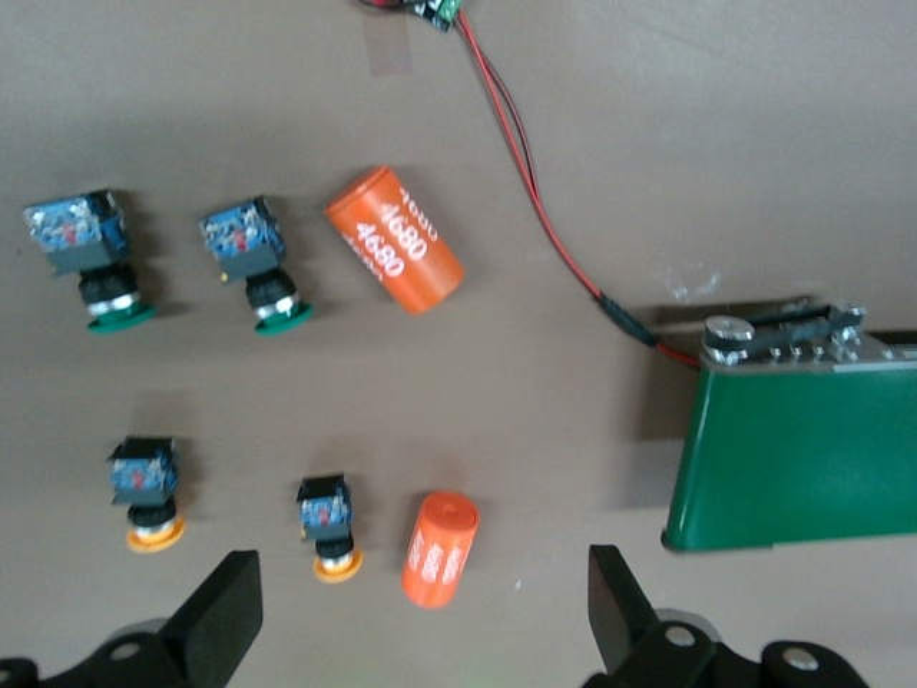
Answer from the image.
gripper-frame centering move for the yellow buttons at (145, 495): 21.2 cm to the left and 5.8 cm down
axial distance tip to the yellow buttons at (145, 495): 21.6 cm
